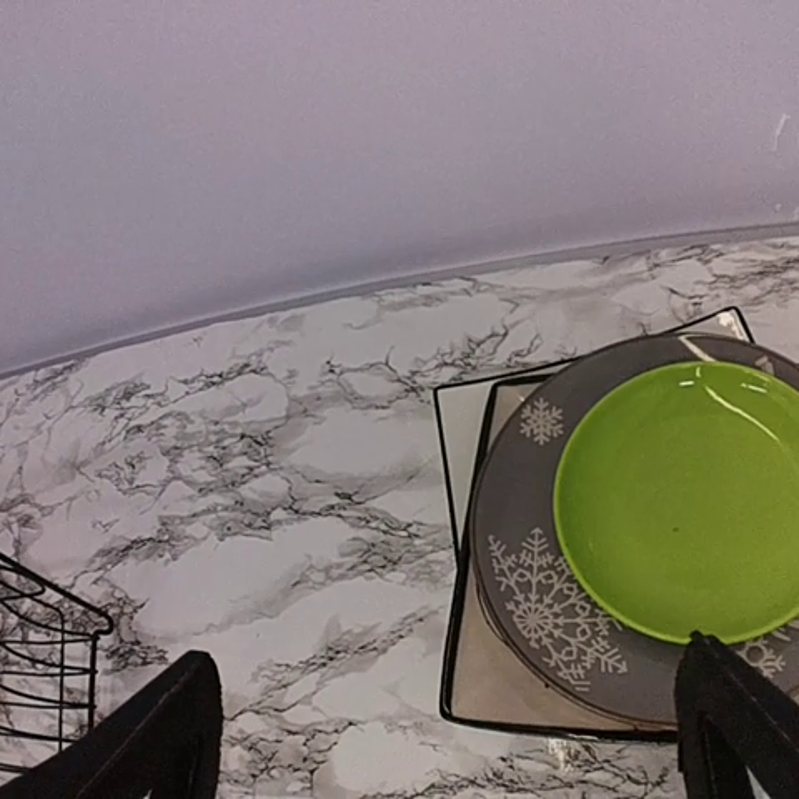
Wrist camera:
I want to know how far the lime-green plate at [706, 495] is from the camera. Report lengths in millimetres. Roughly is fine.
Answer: It's about 261 mm away.
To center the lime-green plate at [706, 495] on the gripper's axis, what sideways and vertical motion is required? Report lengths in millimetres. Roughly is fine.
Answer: To line the gripper up with the lime-green plate at [706, 495] in its own frame, it should move 132 mm to the right and 71 mm down.
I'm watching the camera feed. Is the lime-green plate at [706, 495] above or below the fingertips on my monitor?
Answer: The lime-green plate at [706, 495] appears above the fingertips in the camera image.
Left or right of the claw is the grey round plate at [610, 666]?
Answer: Right, as far as I can tell.
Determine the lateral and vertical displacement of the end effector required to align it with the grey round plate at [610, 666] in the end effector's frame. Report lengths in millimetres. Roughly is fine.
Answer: Move the gripper 76 mm to the right and 123 mm down.
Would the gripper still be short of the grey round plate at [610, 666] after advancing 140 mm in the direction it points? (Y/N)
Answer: N.
